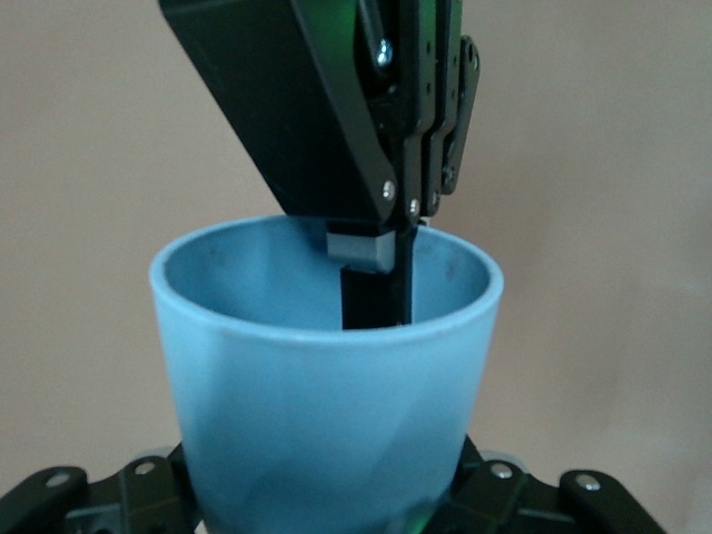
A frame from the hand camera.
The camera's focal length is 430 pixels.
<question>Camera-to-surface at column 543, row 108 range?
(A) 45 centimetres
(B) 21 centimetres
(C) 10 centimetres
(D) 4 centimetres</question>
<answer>(A)</answer>
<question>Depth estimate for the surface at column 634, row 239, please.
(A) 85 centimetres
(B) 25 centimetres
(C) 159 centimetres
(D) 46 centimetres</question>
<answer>(D)</answer>
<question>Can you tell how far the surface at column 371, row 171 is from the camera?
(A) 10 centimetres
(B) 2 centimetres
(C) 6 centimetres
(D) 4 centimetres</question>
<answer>(A)</answer>
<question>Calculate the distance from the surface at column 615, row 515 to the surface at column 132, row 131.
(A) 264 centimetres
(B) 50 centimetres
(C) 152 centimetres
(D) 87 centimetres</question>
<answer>(B)</answer>
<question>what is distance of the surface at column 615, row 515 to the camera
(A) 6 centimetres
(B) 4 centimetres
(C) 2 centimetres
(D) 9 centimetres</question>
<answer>(D)</answer>
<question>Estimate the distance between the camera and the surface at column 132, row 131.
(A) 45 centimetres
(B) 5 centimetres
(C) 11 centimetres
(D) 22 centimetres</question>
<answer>(A)</answer>
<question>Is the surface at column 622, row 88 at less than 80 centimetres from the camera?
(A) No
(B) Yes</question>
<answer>(B)</answer>
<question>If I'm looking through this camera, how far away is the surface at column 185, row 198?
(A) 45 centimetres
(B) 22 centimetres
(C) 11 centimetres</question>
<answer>(A)</answer>
